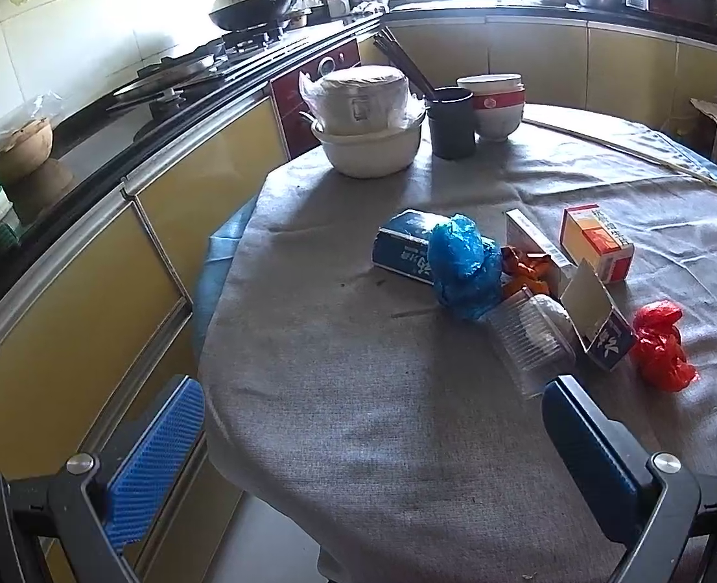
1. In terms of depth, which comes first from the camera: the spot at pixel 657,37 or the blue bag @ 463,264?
The blue bag @ 463,264 is closer to the camera.
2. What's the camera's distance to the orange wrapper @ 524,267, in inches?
The camera is 13.2 inches from the orange wrapper @ 524,267.
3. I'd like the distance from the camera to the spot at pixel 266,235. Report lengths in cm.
Roughly 52.7 centimeters from the viewpoint.
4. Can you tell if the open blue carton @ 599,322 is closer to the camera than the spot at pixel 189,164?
yes
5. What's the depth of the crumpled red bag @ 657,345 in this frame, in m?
Close to 0.256 meters.
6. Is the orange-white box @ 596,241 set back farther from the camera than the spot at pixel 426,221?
no
